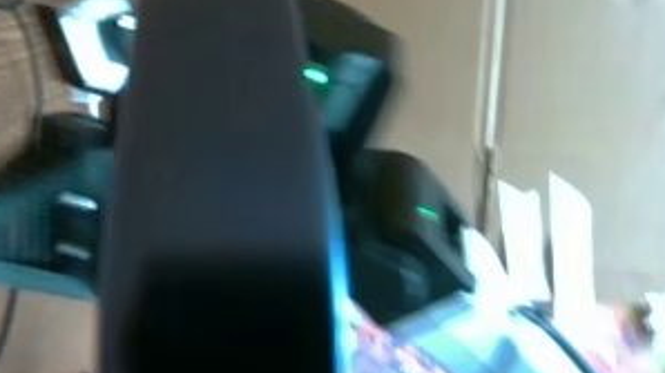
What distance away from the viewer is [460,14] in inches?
39.04

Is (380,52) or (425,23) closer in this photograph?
(380,52)

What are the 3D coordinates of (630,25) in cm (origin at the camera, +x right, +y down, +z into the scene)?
(38.2, -21.1, 98.7)

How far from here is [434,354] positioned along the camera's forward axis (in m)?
0.416

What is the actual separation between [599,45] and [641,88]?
8.0 cm

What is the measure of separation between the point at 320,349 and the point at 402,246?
31.1 centimetres

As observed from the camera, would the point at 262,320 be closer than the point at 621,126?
Yes

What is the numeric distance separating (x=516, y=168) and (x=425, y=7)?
258mm

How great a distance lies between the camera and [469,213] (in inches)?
42.69

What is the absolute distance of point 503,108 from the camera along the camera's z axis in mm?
1030

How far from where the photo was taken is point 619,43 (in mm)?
995

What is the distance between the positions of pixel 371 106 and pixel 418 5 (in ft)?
2.260

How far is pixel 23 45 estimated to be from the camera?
0.546 meters

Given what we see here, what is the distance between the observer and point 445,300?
384 mm

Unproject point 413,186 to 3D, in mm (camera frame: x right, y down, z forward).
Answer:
(40, -1, 386)

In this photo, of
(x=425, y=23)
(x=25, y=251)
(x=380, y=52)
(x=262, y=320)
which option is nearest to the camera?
(x=262, y=320)

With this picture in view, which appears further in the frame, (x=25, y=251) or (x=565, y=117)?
(x=565, y=117)

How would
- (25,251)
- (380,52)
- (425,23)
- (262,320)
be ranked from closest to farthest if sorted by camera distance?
(262,320)
(25,251)
(380,52)
(425,23)

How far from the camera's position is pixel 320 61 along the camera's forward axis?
1.046ft

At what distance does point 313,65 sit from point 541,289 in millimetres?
871

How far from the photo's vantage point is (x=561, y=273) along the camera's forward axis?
1.103 metres

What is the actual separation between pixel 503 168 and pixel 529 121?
75 millimetres

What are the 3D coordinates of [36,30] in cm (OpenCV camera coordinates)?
(-24.5, -12.9, 56.6)
